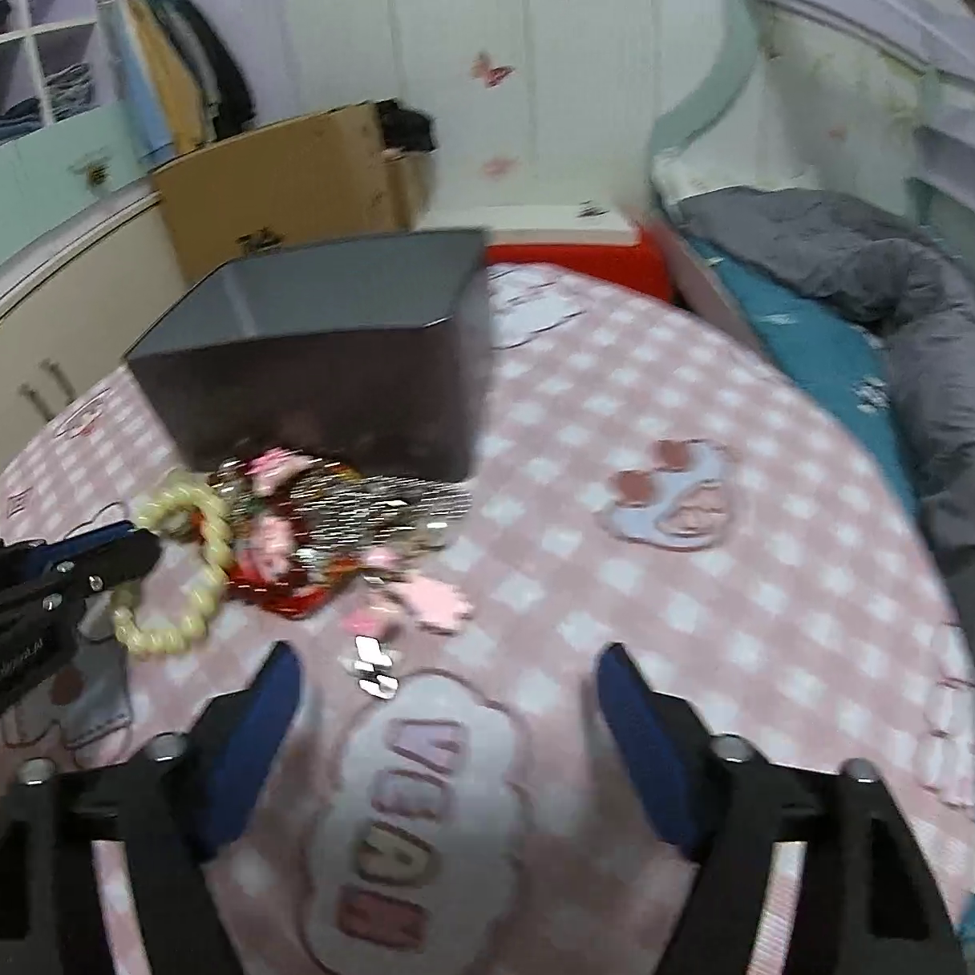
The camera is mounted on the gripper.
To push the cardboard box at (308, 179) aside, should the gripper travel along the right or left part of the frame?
left
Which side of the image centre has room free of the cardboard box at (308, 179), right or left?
right
